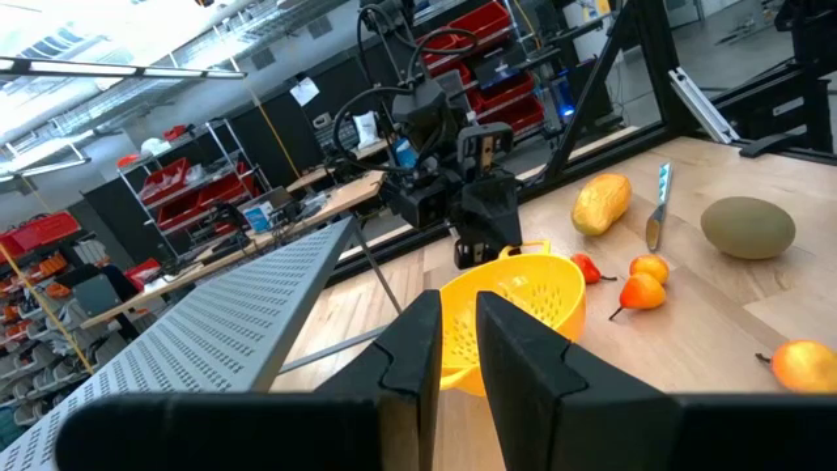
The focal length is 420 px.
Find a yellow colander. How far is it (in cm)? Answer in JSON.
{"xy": [536, 279], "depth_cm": 38.8}
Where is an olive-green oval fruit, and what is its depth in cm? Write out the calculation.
Location: (748, 226)
Edge pixels: (748, 198), (748, 258)
Apparent size = 258 - 198 = 60 px
Real size ≈ 5.3 cm
Depth = focal length * real size / apparent size = 420 * 5.3 / 60 = 37.1 cm
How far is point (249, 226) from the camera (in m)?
2.59
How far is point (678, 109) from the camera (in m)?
0.69
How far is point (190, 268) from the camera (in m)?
2.35
